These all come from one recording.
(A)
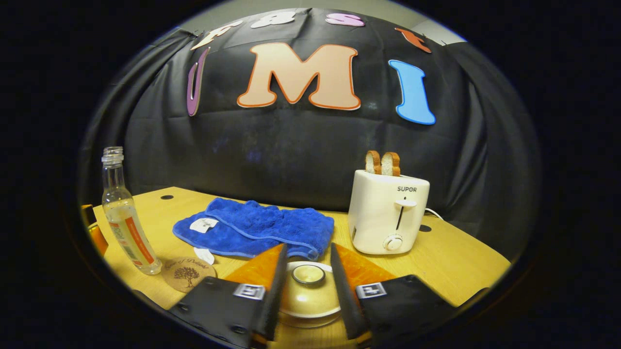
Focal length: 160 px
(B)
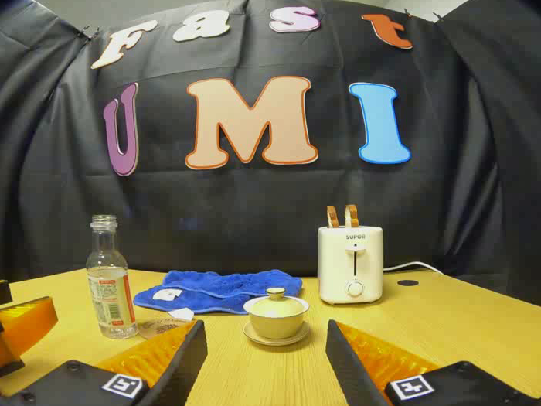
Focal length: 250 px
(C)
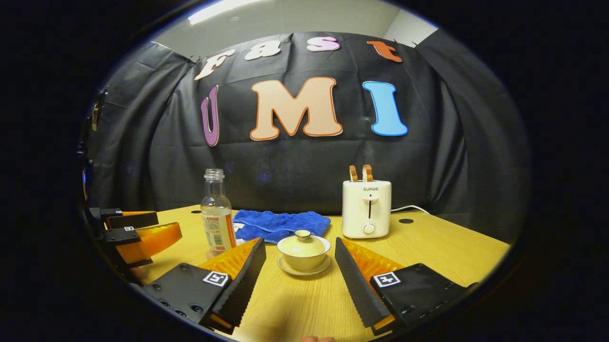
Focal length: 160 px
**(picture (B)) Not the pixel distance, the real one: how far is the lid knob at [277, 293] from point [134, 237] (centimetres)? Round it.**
around 62 cm

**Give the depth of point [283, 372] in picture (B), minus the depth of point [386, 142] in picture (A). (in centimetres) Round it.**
-20 cm

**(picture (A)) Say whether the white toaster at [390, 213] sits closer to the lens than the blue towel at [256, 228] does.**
yes

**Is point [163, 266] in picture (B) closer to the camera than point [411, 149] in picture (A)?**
no

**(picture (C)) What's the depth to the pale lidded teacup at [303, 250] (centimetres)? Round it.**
around 21 cm

